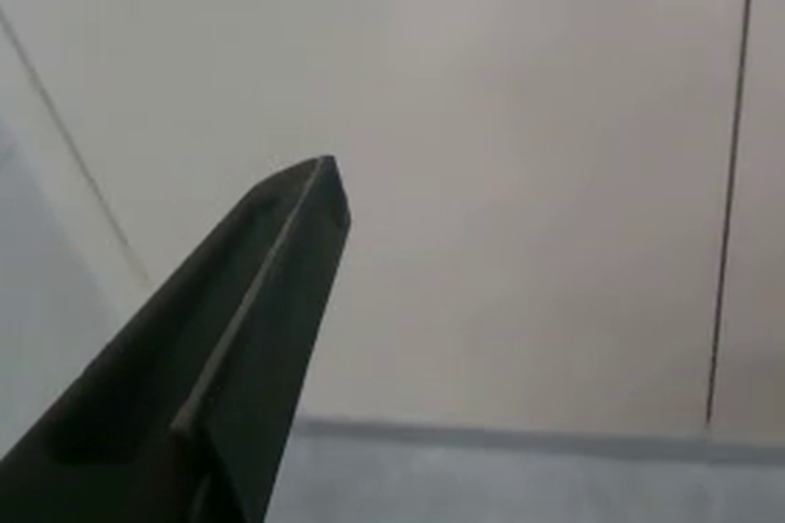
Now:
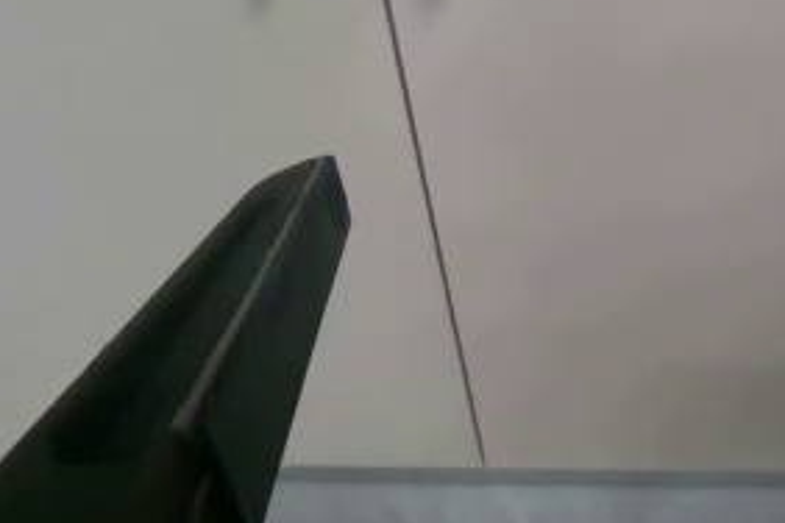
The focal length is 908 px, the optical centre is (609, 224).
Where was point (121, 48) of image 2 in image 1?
[497, 15]
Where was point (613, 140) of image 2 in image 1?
out of view
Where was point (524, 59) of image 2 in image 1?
out of view
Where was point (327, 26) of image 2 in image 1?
out of view
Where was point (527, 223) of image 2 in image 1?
out of view
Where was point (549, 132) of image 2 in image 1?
out of view
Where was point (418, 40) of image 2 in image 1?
out of view
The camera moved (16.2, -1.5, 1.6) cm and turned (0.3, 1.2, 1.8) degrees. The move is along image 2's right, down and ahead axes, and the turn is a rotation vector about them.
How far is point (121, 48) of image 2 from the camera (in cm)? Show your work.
In image 1: (497, 15)
Lens distortion: small
Corrected for the turn = (497, 15) rotated by (-0.3, -1.2, -1.8) degrees = (471, 23)
Disparity in x = 471 - 121 = 350 px
Pixels from centre = 471 - 609 = -138 px
Depth = (focal length * move right - pixels from centre * move ahead) / disparity = (908 * 16.2 - (-138) * 1.6) / 350 = (14709.6 - (-220.8)) / 350 = 14930.4 / 350 = 42.7 cm
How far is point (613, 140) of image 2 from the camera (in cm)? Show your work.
In image 1: out of view, so can't triangulate
Estimated depth: about 46.1 cm
